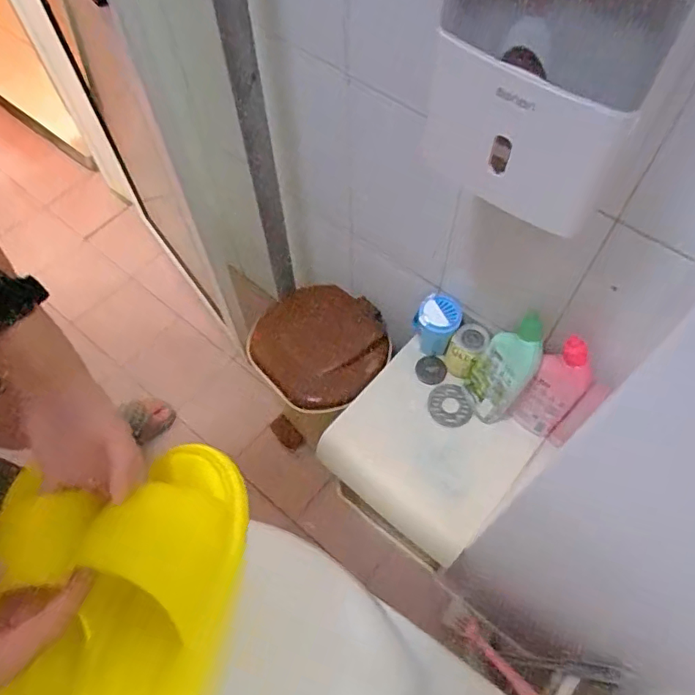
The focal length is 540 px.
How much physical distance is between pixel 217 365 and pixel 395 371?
0.562 m

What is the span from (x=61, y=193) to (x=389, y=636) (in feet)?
4.673

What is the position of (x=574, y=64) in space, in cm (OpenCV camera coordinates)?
(16.6, -20.5, 40.0)

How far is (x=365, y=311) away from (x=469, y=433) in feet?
1.070

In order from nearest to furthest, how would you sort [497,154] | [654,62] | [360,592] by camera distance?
[654,62] → [497,154] → [360,592]

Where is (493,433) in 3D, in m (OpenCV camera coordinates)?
(0.244, 0.145, 0.875)

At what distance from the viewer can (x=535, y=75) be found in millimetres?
422

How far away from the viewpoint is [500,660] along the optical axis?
901 mm

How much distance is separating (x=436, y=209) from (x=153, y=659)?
25.92 inches

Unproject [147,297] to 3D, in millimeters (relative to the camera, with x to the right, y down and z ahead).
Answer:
(-525, -127, 1438)

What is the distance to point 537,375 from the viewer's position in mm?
790

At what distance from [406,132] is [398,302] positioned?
0.347m

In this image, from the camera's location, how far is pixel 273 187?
0.883 metres

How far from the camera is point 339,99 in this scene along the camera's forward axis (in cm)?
77.9

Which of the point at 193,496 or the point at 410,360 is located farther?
the point at 410,360

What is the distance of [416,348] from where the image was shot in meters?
1.001

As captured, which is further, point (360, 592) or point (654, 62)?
point (360, 592)

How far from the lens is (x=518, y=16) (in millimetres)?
399

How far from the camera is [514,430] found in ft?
2.857

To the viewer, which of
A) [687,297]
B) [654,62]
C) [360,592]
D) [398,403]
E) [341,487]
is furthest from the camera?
[341,487]

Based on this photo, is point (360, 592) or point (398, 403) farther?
point (398, 403)

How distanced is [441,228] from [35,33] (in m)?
0.980

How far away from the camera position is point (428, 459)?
34.55 inches
